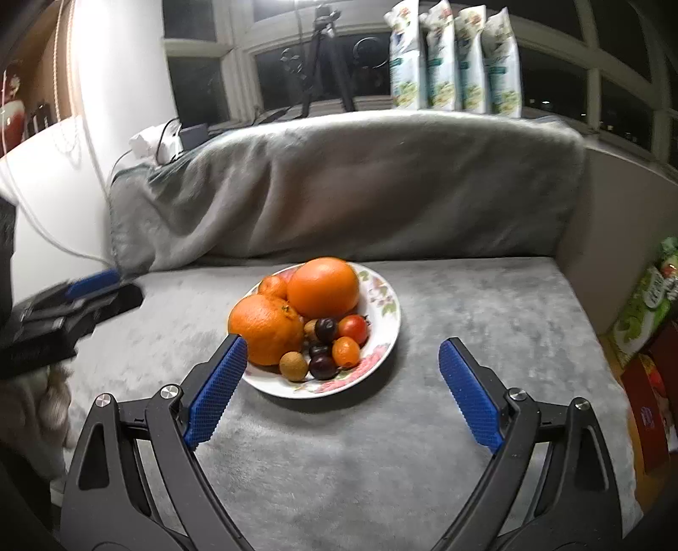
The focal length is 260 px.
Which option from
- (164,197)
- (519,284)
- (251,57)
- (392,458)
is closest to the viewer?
(392,458)

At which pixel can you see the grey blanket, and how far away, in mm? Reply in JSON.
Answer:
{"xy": [423, 424], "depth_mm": 176}

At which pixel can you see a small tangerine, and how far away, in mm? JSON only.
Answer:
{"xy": [273, 286], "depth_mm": 274}

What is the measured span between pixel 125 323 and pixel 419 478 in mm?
454

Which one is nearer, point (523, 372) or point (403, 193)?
point (523, 372)

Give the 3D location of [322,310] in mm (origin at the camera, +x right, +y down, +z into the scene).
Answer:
(-19, 42, 254)

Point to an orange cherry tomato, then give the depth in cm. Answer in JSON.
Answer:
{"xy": [345, 352], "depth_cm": 21.2}

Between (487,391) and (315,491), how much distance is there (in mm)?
158

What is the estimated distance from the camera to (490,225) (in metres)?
0.301

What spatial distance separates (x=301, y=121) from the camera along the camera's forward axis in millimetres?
286

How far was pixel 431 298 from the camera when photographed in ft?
0.949

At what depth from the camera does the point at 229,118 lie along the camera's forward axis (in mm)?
894

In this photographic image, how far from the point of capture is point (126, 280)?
41.0cm

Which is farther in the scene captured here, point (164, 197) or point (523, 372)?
point (164, 197)

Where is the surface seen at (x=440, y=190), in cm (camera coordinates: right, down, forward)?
(12.0, -9.3, 29.1)

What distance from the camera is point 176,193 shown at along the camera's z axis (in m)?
0.326

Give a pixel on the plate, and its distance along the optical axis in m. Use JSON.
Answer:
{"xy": [387, 335], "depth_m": 0.228}

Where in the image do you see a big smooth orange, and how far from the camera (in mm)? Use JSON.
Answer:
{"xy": [323, 288], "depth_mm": 248}

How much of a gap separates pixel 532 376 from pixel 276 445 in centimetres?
24.0

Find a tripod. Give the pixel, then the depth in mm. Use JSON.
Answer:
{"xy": [337, 63], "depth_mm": 294}

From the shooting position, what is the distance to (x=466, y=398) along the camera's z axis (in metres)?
0.083

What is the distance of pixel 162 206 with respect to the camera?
1.175 ft

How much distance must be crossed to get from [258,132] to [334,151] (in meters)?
0.106
